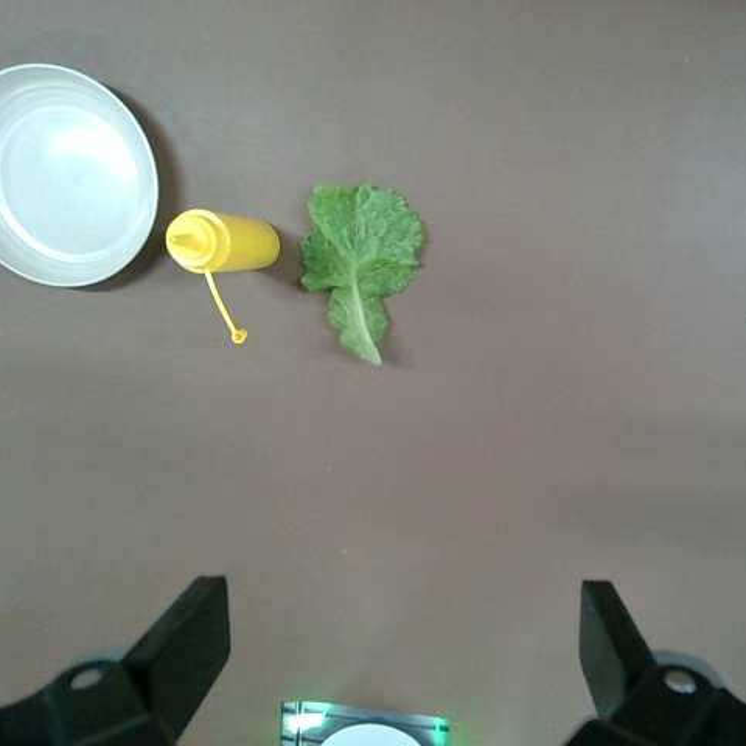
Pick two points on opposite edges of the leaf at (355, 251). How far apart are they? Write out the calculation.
Actual size ~ 13.7 cm
Edge pixels: (330, 322), (379, 188)
Apparent size = sqrt((379 - 330)**2 + (322 - 188)**2) = 143 px
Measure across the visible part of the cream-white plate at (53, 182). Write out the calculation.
Actual size ~ 20.1 cm
Edge pixels: (53, 66), (53, 285)
Apparent size = 285 - 66 = 219 px
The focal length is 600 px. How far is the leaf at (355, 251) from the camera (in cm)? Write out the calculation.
Distance from the camera = focal length * actual size / apparent size = 600 * 13.7 / 143 = 57.5 cm
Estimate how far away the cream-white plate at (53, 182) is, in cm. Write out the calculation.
Distance from the camera = focal length * actual size / apparent size = 600 * 20.1 / 219 = 55.1 cm
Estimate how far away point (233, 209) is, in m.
0.587
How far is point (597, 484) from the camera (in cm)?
63.3
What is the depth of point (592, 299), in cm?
59.4
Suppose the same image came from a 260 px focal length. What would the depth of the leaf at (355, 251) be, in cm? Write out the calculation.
Distance from the camera = focal length * actual size / apparent size = 260 * 13.7 / 143 = 24.9 cm
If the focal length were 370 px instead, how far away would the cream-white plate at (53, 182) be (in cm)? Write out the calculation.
Distance from the camera = focal length * actual size / apparent size = 370 * 20.1 / 219 = 34.0 cm
